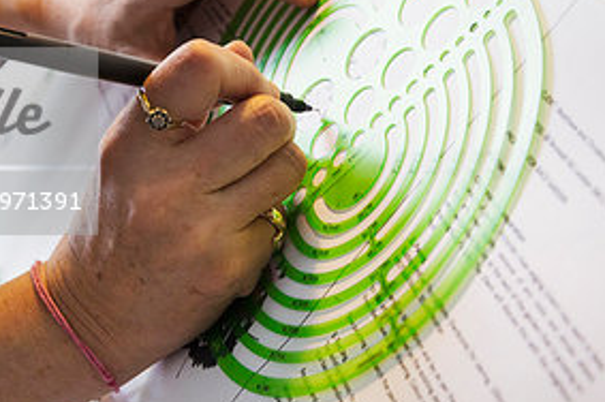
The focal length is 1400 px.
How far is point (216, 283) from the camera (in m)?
0.490
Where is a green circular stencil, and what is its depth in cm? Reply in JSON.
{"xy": [390, 129], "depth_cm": 48.4}
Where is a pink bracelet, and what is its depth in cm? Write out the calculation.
Position in the image: (67, 328)
Edge pixels: (30, 270), (114, 390)
Size in the image = √((114 − 30)² + (390 − 270)²) = 146 px
Actual size ≈ 5.5 cm
Distance from the camera = focal length × actual size ÷ size in the image = 1400 × 5.5 ÷ 146 = 52.7 cm
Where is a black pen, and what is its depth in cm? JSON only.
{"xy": [67, 63], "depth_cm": 52.2}
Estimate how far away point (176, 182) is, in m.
0.489
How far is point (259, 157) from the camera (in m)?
0.483
